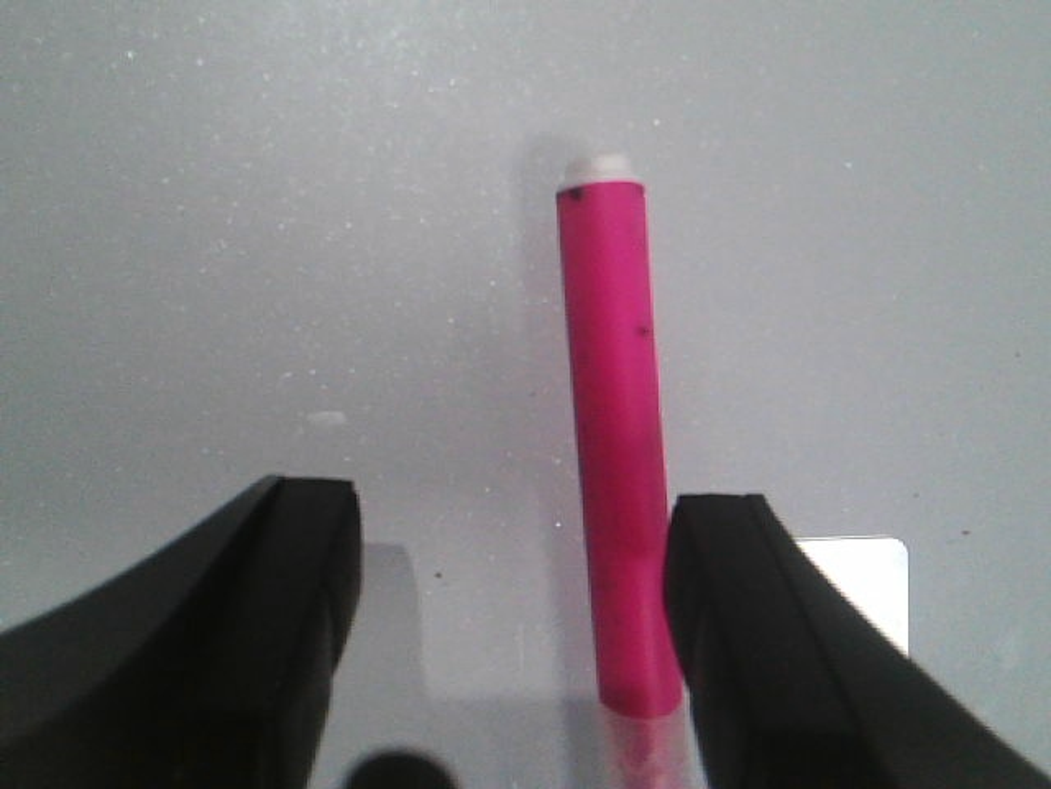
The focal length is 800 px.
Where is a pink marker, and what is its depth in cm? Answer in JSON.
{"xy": [600, 196], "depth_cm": 13.7}
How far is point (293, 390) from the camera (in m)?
0.15
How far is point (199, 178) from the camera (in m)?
0.15
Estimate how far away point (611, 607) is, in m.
0.14
